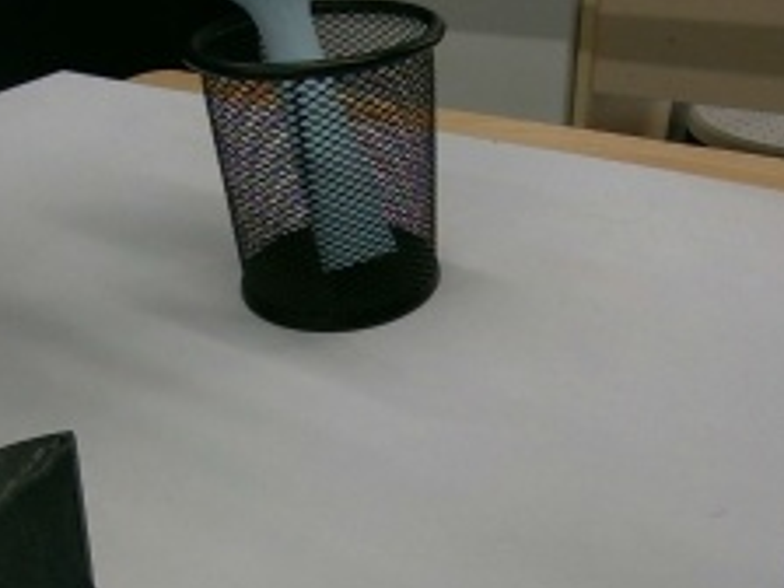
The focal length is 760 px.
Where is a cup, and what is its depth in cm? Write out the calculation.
Position in the image: (400, 187)
Opposite edges: (217, 161), (434, 164)
Size in pixels = sqrt((434 - 217)^2 + (164 - 161)^2) = 217 px
Physical size ≈ 7.7 cm
Distance = focal length * physical size / size in pixels = 760 * 7.7 / 217 = 27.0 cm
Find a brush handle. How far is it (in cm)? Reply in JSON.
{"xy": [341, 173], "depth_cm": 25.6}
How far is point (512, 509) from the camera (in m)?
0.21
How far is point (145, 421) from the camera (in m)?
0.26
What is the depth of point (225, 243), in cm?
35.8
